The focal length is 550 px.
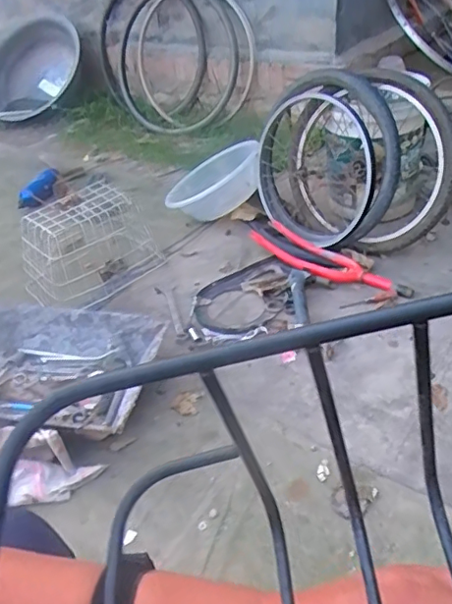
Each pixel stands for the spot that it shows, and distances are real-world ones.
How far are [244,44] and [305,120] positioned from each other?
67.3 centimetres

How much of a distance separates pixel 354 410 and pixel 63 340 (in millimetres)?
659

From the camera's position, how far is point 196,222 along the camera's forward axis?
5.388ft

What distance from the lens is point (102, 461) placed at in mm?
1039

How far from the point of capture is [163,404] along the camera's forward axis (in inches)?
45.04

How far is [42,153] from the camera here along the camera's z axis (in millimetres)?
2215

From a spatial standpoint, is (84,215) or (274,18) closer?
(84,215)

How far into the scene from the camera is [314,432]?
1047mm

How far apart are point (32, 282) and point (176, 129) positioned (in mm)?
1024

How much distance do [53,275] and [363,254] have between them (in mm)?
873

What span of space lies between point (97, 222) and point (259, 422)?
29.91 inches

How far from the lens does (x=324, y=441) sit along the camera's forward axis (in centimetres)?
102.8

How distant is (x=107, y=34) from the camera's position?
2.065 metres

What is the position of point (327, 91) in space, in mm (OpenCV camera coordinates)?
(254, -526, 1349)

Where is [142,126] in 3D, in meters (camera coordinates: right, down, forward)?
(-0.331, -0.702, 2.177)

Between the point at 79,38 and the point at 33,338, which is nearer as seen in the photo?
the point at 33,338

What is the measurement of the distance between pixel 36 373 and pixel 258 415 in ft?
1.647

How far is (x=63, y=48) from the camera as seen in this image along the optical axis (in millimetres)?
2283

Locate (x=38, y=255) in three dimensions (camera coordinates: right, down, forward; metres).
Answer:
(-0.486, -0.120, 1.434)

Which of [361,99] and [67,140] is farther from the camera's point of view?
[67,140]

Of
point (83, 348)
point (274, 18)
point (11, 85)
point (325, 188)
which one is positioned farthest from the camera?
point (11, 85)

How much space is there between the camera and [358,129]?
1.302 m

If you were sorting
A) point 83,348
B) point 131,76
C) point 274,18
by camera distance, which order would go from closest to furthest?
1. point 83,348
2. point 274,18
3. point 131,76
